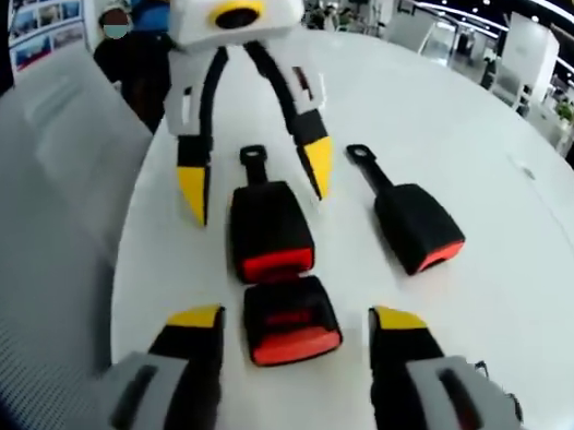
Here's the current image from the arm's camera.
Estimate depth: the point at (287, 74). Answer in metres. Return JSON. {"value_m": 0.135}
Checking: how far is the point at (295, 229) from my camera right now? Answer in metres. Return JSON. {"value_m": 0.143}
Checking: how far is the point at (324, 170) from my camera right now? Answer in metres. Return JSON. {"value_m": 0.172}
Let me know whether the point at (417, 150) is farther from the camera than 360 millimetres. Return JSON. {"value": false}
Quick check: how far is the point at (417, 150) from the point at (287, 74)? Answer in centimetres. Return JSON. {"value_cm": 21.1}
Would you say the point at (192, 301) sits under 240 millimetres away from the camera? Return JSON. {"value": true}
